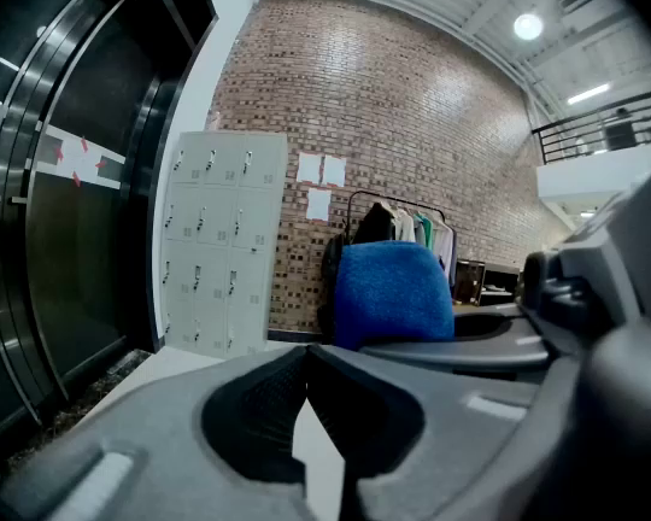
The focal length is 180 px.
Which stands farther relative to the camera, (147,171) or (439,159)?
(439,159)

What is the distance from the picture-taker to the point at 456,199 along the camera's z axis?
1.894m

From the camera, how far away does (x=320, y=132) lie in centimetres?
166.1

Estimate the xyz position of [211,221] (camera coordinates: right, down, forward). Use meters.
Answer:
(-0.854, -0.300, 1.201)

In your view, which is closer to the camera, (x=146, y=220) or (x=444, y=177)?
(x=146, y=220)

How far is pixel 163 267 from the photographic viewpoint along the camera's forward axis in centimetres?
116.7

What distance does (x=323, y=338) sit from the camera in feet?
5.719

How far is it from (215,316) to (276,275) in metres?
0.676

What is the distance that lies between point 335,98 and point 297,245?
5.675 ft

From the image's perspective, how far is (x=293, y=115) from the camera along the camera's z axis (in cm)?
161.6

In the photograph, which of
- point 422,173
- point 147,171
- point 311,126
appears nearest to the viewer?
point 147,171

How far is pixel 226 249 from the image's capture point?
123.0 cm

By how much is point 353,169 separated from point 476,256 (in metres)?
1.865

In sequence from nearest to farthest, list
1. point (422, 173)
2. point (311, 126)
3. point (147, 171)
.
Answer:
point (147, 171)
point (311, 126)
point (422, 173)

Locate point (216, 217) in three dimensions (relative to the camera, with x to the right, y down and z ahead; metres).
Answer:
(-0.813, -0.326, 1.204)

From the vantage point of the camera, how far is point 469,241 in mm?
1955

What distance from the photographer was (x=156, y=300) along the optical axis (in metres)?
1.104

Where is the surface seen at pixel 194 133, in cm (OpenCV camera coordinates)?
(-107.8, -108.9, 111.9)

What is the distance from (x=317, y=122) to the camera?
1.651 meters

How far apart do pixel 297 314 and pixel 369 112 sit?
233.6cm

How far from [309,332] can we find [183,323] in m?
1.191

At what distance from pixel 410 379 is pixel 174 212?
5.600 feet

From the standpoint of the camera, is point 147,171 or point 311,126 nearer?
point 147,171
